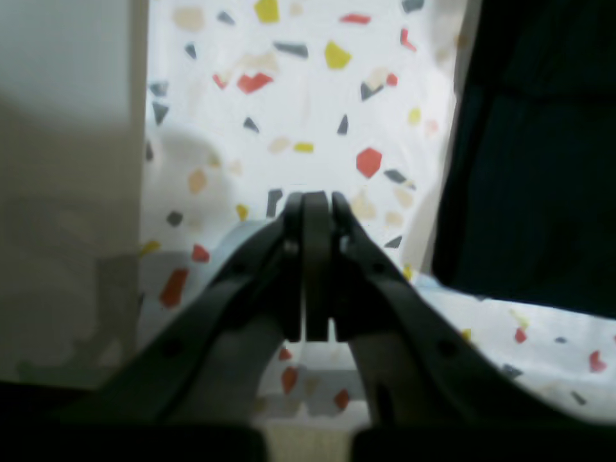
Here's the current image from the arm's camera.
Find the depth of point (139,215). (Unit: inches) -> ~6.4 inches
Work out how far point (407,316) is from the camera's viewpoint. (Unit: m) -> ~0.072 metres
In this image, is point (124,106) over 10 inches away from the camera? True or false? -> false
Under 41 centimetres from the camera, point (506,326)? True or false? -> true
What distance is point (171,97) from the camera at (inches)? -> ~6.2 inches
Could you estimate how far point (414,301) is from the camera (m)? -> ~0.076 metres
